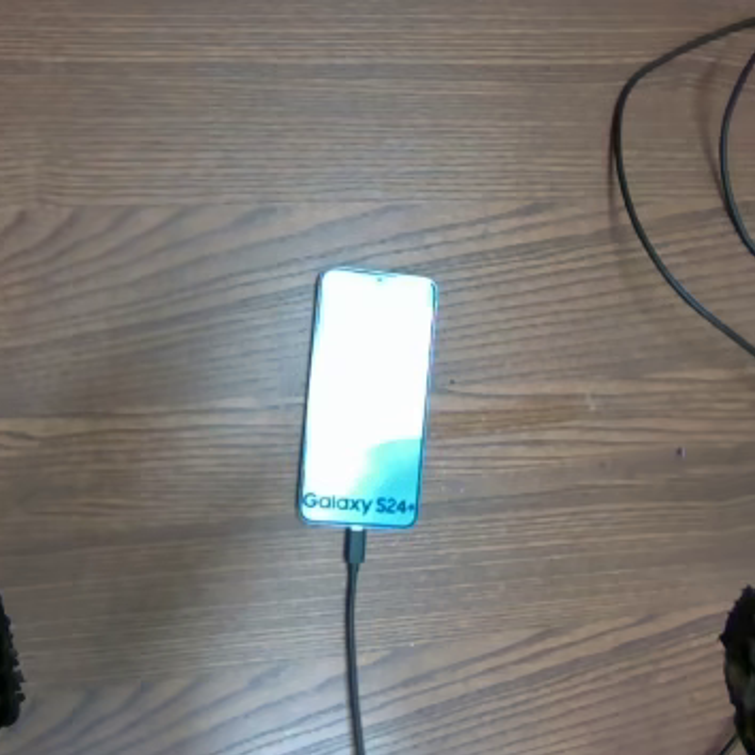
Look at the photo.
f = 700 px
* **axial distance tip to the phone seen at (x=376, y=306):** 34.2 centimeters
* **L/R of the phone w.r.t. gripper:** right
